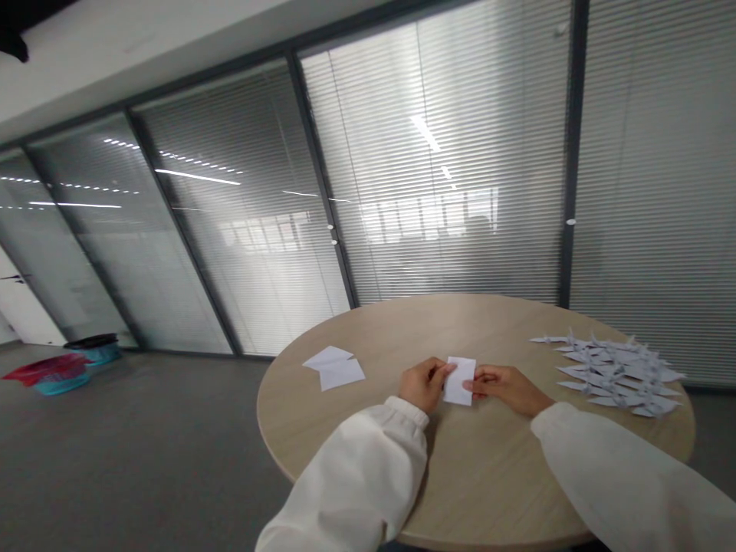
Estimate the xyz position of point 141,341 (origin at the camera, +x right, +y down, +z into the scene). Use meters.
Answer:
(-2.176, 0.854, 2.760)

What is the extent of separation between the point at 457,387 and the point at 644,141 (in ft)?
4.238

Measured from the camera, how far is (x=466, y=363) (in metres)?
0.372

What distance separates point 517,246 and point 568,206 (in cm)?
28.4

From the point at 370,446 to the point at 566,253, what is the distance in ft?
3.784

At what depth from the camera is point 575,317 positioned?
583mm

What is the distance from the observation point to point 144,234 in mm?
2243

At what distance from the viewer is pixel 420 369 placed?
365 mm

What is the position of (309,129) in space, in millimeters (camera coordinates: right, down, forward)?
(-262, -914, 1210)

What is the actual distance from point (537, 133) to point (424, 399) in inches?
50.22

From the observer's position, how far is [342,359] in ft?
1.959

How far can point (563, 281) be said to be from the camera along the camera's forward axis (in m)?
1.004

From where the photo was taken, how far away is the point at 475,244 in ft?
4.295

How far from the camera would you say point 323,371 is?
55.3cm

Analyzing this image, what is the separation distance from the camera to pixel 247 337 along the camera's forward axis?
7.359 feet

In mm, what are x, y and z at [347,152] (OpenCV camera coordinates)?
(-90, -799, 1220)
